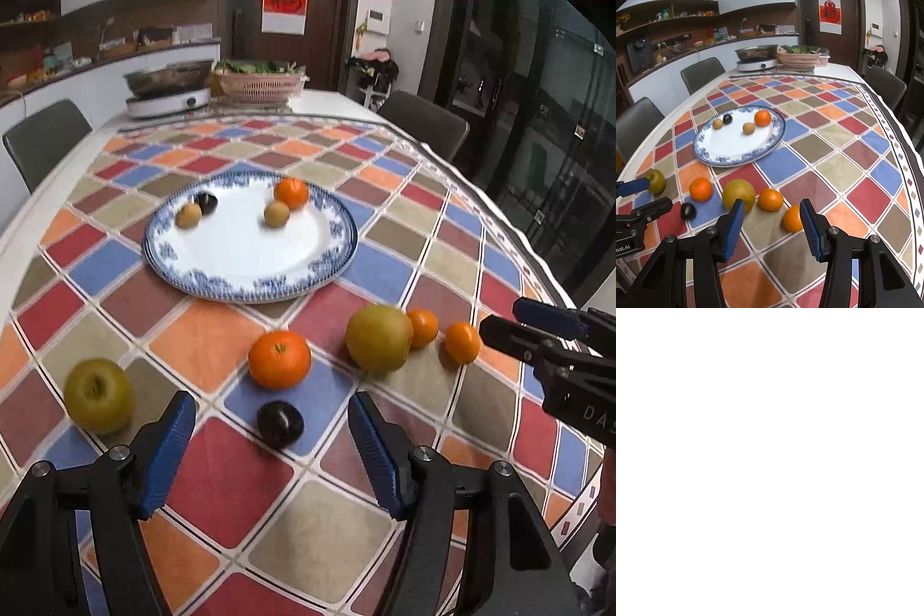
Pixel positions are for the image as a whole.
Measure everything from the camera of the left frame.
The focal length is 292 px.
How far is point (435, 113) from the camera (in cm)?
56.6
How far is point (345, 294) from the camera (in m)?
0.247
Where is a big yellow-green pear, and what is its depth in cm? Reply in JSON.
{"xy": [379, 338], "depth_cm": 17.5}
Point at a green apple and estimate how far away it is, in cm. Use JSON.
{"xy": [98, 402], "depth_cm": 14.2}
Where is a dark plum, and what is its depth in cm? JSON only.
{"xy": [279, 423], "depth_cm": 15.9}
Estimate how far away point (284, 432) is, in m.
0.158
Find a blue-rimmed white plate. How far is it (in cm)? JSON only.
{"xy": [245, 294], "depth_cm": 22.6}
